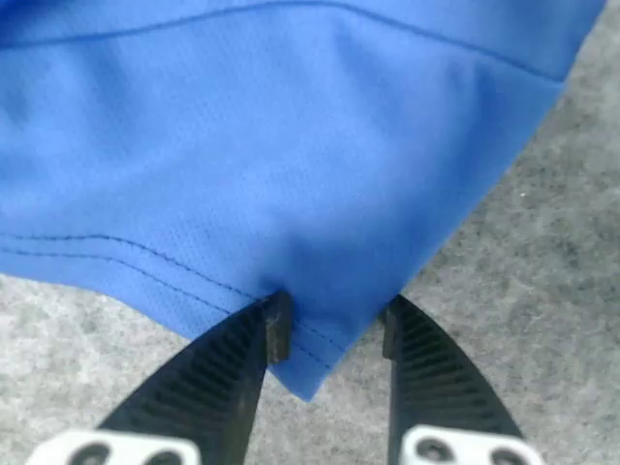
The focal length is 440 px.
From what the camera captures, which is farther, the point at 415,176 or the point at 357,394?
the point at 357,394

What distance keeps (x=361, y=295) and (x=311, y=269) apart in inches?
0.60

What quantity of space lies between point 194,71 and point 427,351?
83 mm

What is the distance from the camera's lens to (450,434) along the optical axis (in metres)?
0.075

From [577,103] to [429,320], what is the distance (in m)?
0.066

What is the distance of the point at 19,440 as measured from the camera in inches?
4.90

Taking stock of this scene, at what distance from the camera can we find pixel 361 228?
111mm

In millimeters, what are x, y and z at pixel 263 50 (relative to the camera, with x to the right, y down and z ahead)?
(-13, -42, 101)

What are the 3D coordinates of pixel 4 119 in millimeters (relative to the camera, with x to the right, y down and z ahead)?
(-73, -26, 102)

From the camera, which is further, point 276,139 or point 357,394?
point 357,394

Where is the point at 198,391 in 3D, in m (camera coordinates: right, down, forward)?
(-0.024, 0.032, 0.087)

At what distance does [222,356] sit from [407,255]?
0.053 meters

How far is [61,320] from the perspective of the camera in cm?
11.6

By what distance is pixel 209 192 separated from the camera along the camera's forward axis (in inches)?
4.24

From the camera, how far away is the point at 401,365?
0.310 feet

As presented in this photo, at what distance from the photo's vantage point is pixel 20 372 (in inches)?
4.69

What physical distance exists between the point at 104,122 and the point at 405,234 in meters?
0.078

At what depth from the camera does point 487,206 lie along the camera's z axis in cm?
11.6

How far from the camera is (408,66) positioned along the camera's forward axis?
4.02 inches

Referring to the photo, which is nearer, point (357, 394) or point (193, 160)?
point (193, 160)

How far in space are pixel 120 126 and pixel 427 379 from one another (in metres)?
0.089

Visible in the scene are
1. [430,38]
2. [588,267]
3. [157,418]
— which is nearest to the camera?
[157,418]

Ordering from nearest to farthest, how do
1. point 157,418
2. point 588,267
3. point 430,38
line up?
point 157,418, point 430,38, point 588,267
